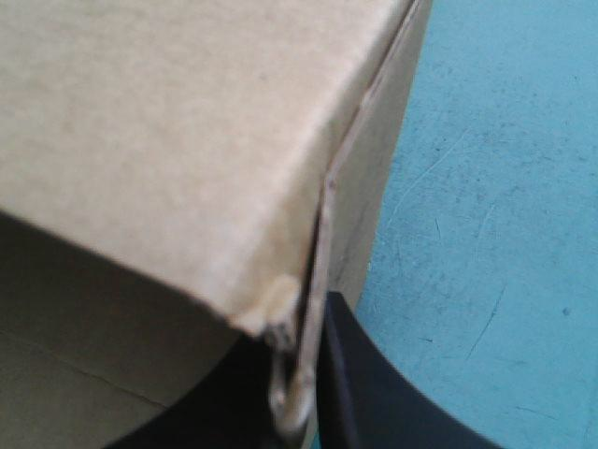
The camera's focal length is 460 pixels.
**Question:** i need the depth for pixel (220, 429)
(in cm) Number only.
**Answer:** 6.3

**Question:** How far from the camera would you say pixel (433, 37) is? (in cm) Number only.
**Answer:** 34.5

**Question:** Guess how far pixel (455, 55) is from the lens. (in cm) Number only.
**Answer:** 33.6

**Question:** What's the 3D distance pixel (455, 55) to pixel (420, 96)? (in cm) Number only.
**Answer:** 4.9

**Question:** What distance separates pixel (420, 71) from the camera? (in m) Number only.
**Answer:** 0.329

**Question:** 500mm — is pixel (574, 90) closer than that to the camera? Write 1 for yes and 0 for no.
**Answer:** 1

